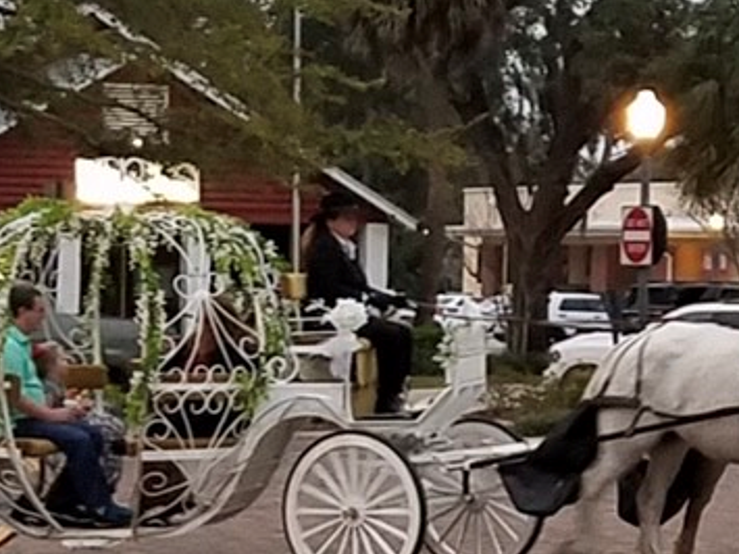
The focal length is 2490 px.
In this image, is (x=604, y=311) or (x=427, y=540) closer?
(x=427, y=540)

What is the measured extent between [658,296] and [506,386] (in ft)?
78.8

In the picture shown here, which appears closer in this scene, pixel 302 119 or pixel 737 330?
pixel 737 330

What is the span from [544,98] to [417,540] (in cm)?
3237

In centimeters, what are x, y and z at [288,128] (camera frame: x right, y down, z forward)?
(-95, -175, 2927)

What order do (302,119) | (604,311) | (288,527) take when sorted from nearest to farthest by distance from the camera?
(288,527)
(302,119)
(604,311)

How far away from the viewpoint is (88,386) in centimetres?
1443

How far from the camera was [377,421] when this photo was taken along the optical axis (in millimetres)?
14356

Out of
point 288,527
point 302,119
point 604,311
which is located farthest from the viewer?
point 604,311

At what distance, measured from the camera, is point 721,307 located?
25.3 m

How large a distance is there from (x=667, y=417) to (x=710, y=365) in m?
0.38

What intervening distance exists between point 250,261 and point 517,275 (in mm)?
29248

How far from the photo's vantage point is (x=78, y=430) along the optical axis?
13.9m

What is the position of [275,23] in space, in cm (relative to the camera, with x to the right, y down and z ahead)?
(-117, -316, 3115)

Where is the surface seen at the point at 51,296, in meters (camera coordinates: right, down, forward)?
(-1.95, 0.12, 15.31)

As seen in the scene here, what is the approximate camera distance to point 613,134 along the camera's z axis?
44.3 meters

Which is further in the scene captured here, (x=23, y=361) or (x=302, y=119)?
(x=302, y=119)

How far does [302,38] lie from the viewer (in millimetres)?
47097

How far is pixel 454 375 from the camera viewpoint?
14.4 m

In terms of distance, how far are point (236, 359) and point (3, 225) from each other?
1.52 meters

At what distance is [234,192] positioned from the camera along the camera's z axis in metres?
40.8

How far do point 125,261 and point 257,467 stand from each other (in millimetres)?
1472

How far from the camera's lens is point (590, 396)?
1422 centimetres
